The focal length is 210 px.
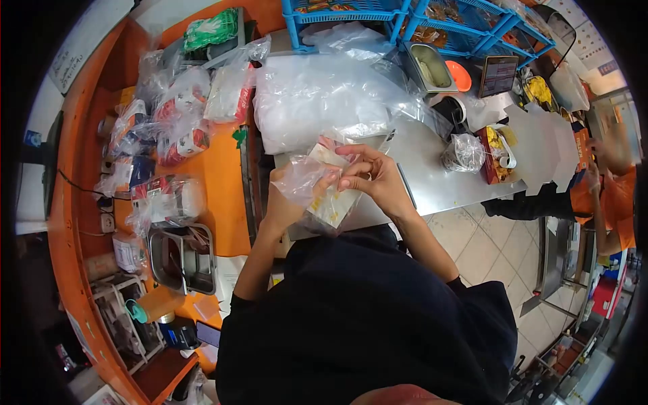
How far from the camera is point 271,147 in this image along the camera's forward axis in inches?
18.97

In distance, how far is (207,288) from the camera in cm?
56.1

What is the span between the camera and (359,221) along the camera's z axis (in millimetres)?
513

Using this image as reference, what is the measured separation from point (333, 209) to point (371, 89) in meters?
0.356

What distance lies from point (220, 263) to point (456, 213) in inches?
59.40

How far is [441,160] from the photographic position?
50.2 centimetres

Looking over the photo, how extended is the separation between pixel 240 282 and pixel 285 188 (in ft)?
0.750

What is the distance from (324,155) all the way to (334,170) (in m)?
0.060

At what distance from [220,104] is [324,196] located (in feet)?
1.277

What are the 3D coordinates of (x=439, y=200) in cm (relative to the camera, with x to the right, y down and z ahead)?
(28.7, -2.8, 51.7)

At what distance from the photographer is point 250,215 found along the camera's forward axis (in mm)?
518

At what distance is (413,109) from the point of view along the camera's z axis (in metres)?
0.489

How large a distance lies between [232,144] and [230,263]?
335 mm

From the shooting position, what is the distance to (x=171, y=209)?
0.403 metres

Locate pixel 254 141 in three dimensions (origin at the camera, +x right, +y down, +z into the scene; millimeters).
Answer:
(-237, -207, 560)

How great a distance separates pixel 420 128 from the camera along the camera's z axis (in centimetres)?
53.5

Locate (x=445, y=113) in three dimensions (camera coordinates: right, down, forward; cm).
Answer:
(29.8, -26.3, 45.6)

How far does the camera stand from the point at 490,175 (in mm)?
488
